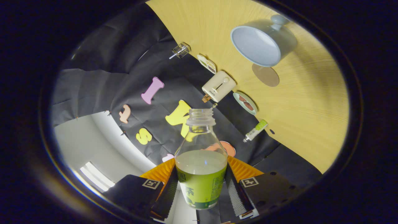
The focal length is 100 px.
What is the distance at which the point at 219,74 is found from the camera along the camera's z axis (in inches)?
18.39

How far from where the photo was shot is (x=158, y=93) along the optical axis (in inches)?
34.73

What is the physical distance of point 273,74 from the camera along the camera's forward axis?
0.732ft

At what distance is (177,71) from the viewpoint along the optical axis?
798 mm

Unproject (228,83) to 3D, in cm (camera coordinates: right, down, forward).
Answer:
(13.6, -17.9, 47.4)

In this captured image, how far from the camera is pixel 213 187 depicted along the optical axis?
3.39 inches

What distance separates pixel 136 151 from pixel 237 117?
158.7 cm

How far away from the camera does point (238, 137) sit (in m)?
0.877

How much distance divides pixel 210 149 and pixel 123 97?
1.316m

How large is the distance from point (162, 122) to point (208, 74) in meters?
0.687

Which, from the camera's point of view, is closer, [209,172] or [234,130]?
[209,172]

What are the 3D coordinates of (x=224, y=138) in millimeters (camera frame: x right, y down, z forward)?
(212, 265, 904)

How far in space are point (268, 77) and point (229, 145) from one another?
0.809 metres

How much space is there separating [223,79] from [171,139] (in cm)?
84.0

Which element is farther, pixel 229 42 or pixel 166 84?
pixel 166 84

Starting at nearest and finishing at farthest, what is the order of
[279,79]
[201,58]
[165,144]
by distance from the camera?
[279,79] < [201,58] < [165,144]

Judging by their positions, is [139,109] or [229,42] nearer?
[229,42]

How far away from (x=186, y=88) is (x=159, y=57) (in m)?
0.494

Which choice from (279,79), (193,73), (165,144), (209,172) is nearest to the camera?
(209,172)

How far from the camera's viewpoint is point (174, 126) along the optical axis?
95.8cm

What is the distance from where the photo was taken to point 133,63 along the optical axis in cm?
73.6

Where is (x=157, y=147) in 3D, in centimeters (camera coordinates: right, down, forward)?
(-53.2, 45.8, 104.7)

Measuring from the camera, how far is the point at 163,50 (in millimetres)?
730
